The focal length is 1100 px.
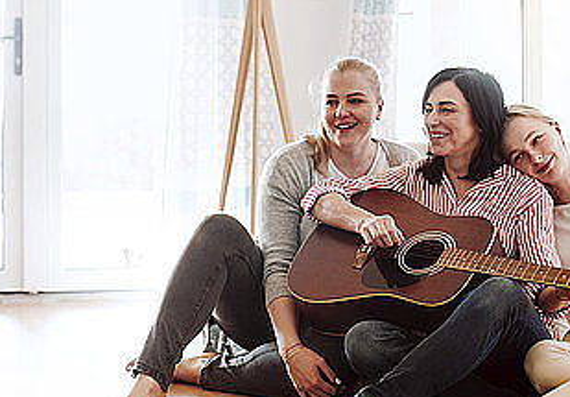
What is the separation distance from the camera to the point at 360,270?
2486 mm

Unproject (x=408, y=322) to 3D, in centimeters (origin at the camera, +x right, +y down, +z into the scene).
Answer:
(27, 27, 246)

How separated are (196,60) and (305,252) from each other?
2.03 m

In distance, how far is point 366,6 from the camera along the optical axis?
4680 mm

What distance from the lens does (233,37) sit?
14.9 feet

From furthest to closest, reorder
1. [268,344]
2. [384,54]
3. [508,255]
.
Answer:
[384,54], [268,344], [508,255]

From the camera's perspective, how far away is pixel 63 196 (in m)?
4.76

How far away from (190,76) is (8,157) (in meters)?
0.88

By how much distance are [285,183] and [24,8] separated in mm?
2220

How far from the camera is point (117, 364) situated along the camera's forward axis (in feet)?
11.0

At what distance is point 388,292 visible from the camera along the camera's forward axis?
7.85ft

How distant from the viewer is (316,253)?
2.60 metres

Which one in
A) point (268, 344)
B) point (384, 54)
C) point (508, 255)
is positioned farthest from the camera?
point (384, 54)

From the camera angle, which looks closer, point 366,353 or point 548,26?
point 366,353

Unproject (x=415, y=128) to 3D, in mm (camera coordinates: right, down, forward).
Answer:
(611, -328, 5162)

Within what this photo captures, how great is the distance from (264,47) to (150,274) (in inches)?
44.6

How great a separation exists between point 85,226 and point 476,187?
2.65 metres

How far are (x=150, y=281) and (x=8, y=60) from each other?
1.13 meters

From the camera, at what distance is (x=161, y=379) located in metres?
2.62

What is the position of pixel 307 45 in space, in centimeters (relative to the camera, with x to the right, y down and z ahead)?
(10, -67, 479)

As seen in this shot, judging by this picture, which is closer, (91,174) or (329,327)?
(329,327)

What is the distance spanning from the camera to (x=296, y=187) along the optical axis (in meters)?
2.88

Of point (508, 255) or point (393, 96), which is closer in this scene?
point (508, 255)
